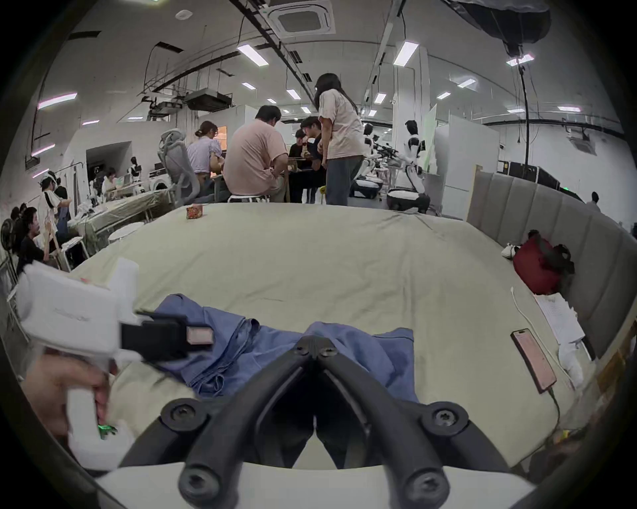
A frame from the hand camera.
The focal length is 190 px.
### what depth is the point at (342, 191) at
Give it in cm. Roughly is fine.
137 cm.

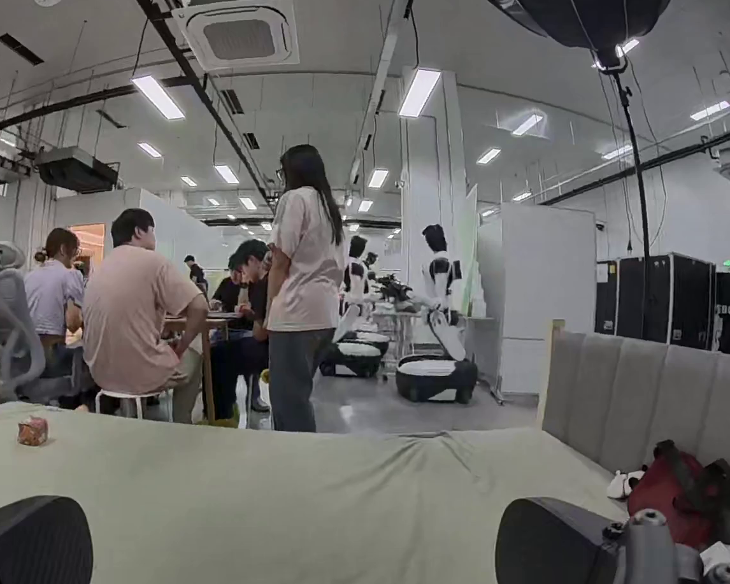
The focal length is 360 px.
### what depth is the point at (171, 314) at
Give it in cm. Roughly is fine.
140 cm.

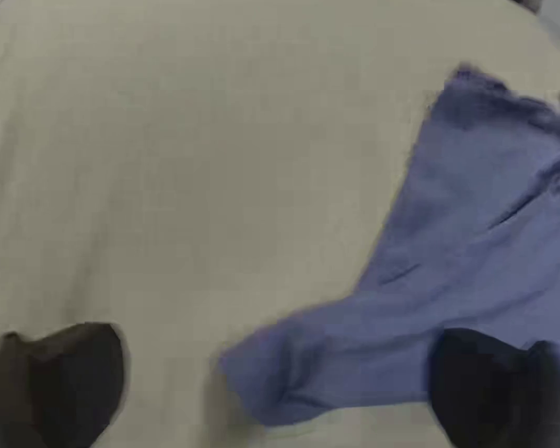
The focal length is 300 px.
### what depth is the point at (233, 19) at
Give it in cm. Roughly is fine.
27 cm.

